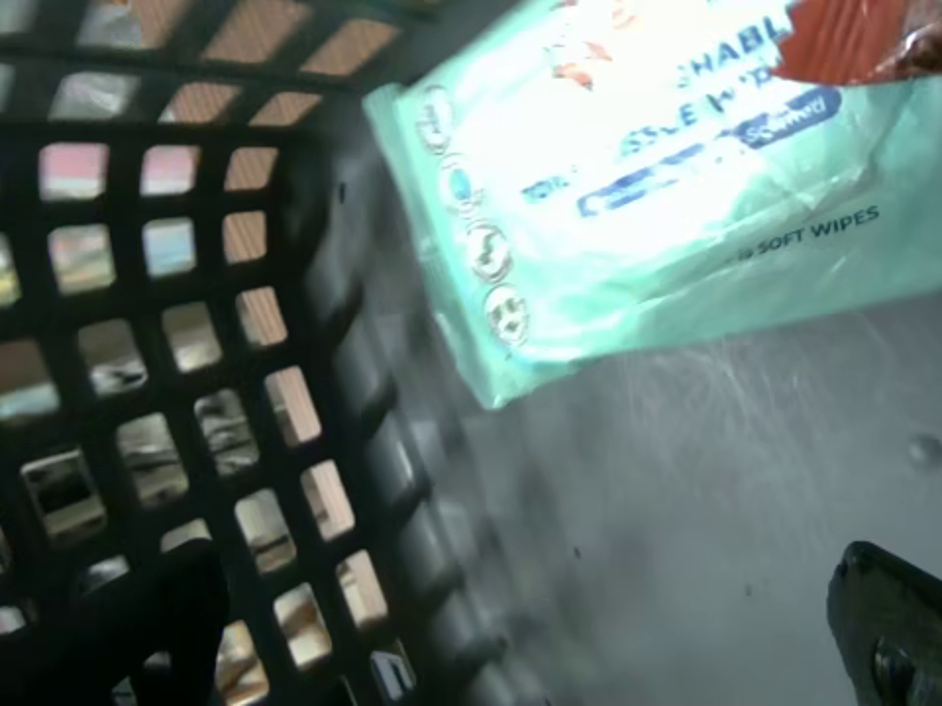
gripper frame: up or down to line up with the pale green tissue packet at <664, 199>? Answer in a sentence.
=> For pointing at the pale green tissue packet at <664, 199>, the required vertical shift in the gripper frame is up.
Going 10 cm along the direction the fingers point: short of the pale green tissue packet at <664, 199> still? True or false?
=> False
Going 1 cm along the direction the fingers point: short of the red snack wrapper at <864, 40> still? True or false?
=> True
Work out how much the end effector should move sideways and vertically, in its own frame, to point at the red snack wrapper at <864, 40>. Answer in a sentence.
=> To line the gripper up with the red snack wrapper at <864, 40> in its own frame, it should move 1.8 in to the right and 2.9 in up.
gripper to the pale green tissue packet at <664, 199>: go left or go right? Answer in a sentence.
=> Compared with the jaws, the pale green tissue packet at <664, 199> is off to the right.
